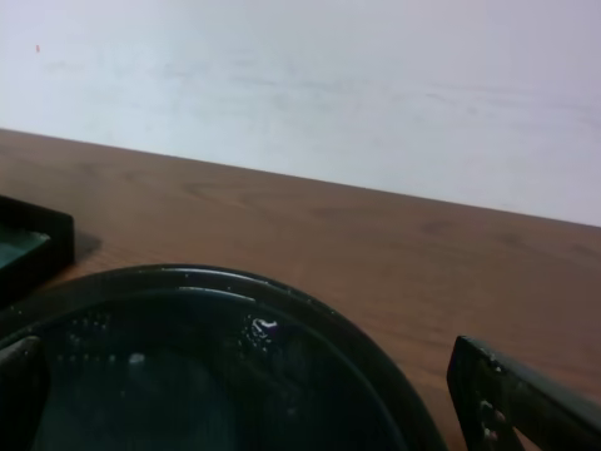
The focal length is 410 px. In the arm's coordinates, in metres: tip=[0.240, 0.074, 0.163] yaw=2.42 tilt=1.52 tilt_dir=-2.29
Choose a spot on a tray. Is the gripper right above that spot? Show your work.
Tray: pixel (222, 295)
Spot straight below the gripper: below the picture
Offset right in the picture ≈ -0.023 m
Offset up in the picture ≈ 0.231 m
Picture right, in the arm's axes = (cos(yaw), sin(yaw)) = (cos(2.42), sin(2.42)) = (-0.751, 0.661)
Picture up, in the arm's axes = (-sin(yaw), cos(yaw)) = (-0.661, -0.751)
Move = offset right × picture right + offset up × picture up = -0.023 × (-0.751, 0.661) + 0.231 × (-0.661, -0.751) = (-0.135, -0.189) m
Goal = tip + move = (0.240, 0.074) + (-0.135, -0.189) = (0.105, -0.115) m
Length of the move = √((-0.135)² + (-0.189)²) = 0.232 m
Lined up (within 0.02 m)? 0.232 ≥ 0.02, so no
